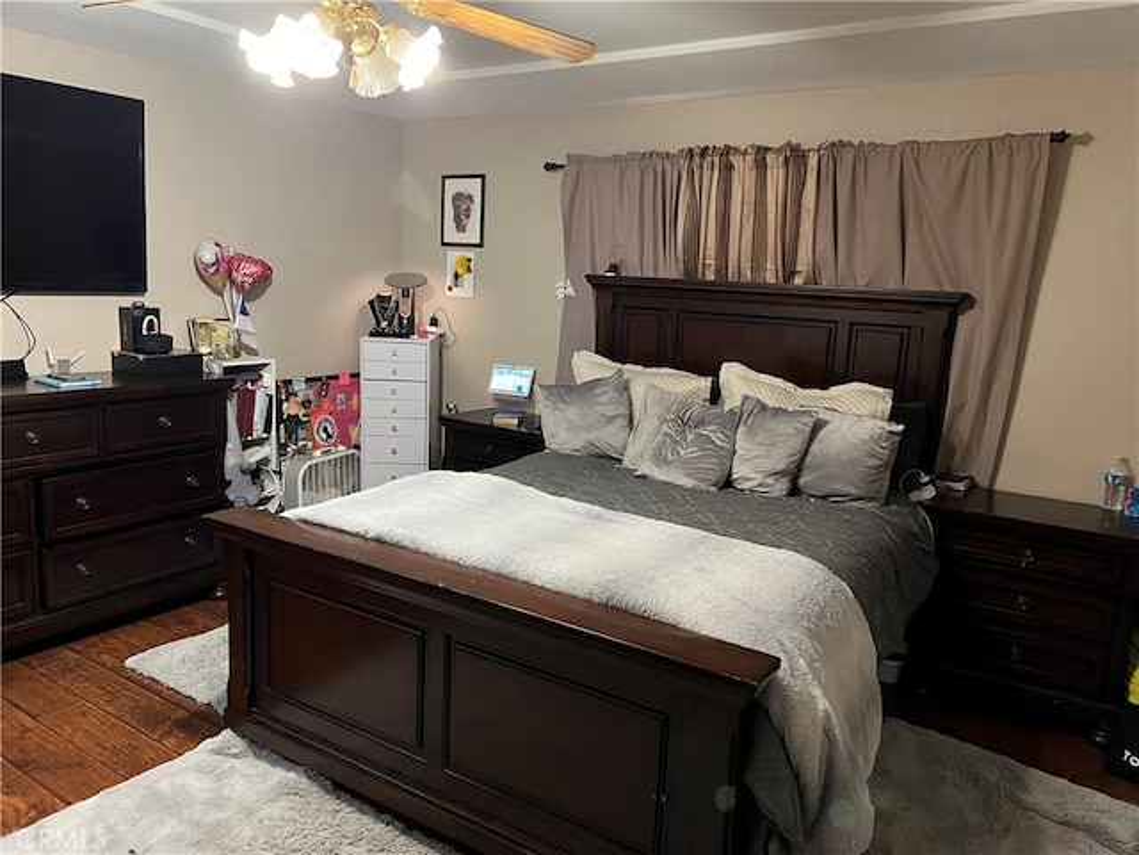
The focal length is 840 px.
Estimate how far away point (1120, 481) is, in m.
3.12
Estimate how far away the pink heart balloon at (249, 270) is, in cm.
409.0
